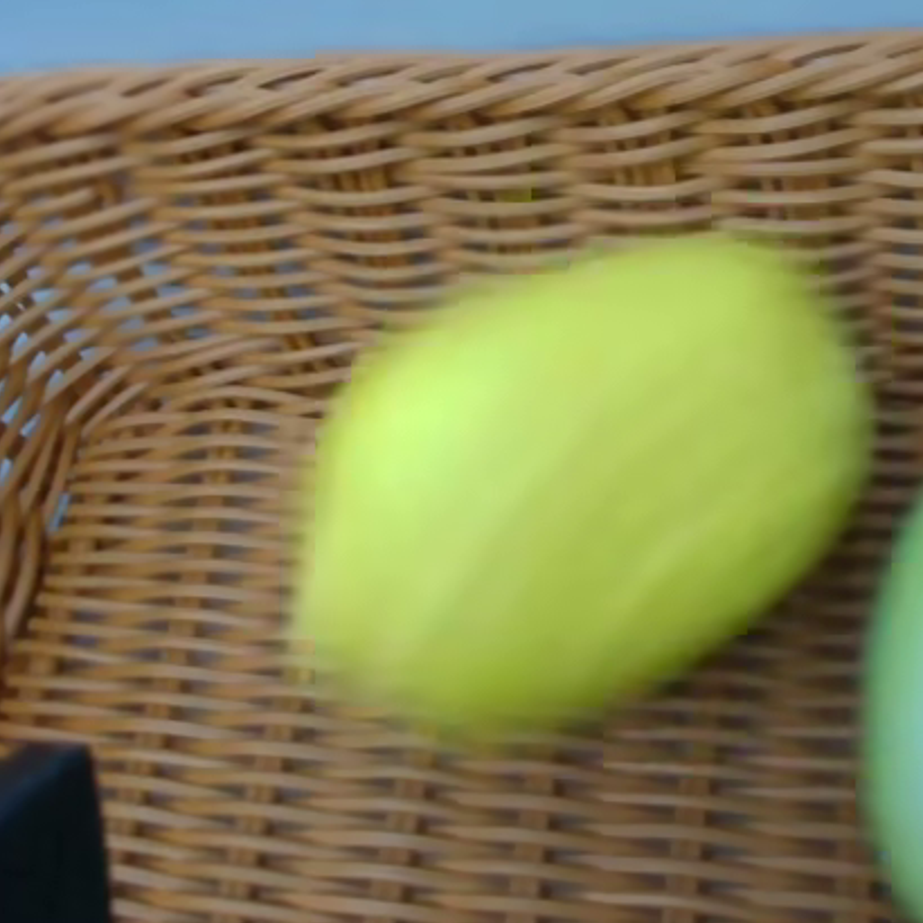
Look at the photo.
### Estimate how far the basket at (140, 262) sits to the left or right of the gripper tips. Measure in cm. A rough figure will do.
left by 9

### in my own camera frame should I move up or down so I'm pointing straight at the basket
up

### Along the approach vector, what's the offset from the TCP to the basket? Measure in cm. A rough figure will do. Leave out the unit.
14

